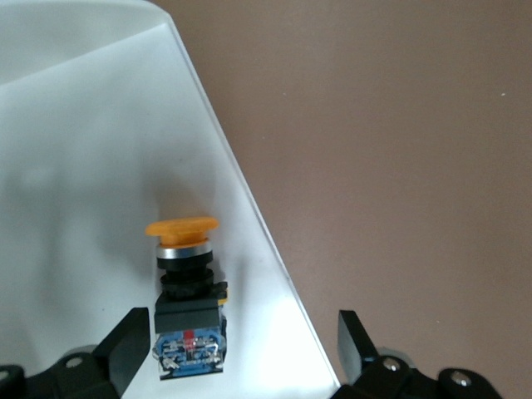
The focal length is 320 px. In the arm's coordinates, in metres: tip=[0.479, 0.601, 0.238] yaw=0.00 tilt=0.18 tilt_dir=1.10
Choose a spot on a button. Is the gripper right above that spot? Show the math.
Button: pixel (187, 299)
Spot straight below the gripper: (245, 301)
Offset right in the image ≈ -0.031 m
Offset up in the image ≈ 0.008 m
Image right, in the arm's axes = (cos(yaw), sin(yaw)) = (cos(0.00), sin(0.00)) = (1.000, 0.000)
Image up, in the arm's axes = (-sin(yaw), cos(yaw)) = (0.000, 1.000)
Move = offset right · image right + offset up · image up = -0.031 · (1.000, 0.000) + 0.008 · (0.000, 1.000) = (-0.031, 0.008) m
New position = tip + move = (0.479, 0.601) + (-0.031, 0.008) = (0.448, 0.609) m
Length of the move = √((-0.031)² + 0.008²) = 0.032 m
Lined up (within 0.02 m)? 0.032 ≥ 0.02, so no
